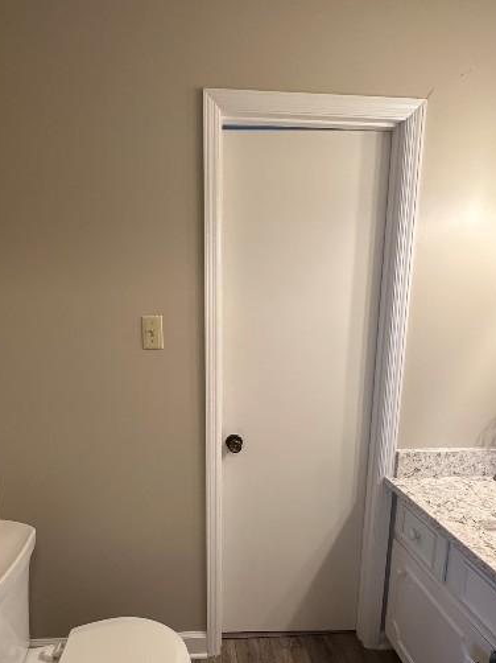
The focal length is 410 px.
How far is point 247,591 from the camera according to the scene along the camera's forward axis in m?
1.61

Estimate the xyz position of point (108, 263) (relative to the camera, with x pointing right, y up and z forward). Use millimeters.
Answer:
(-471, 216, 1390)

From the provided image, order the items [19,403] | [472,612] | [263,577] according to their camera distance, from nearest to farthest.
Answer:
[472,612]
[19,403]
[263,577]

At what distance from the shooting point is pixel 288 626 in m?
1.64

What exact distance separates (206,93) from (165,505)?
140cm

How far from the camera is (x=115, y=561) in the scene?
4.72ft

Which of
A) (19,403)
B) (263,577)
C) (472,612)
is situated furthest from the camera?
(263,577)

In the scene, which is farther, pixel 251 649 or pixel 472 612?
pixel 251 649

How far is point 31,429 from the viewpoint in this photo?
1.38 meters

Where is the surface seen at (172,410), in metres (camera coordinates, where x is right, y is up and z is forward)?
(-0.28, -0.29, 1.45)

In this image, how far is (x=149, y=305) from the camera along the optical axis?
142cm

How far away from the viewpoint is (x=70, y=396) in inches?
54.9

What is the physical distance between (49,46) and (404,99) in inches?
44.3

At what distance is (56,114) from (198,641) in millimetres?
1984

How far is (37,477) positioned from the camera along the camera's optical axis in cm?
139

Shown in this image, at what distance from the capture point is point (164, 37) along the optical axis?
4.58 ft

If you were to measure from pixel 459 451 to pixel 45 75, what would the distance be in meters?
1.93

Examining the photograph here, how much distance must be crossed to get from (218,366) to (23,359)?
0.68 m

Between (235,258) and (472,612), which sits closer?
(472,612)

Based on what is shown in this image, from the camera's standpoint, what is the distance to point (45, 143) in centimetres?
135

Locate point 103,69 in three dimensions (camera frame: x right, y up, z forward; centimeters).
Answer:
(-45, 79, 137)

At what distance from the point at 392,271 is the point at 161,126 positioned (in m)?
0.91
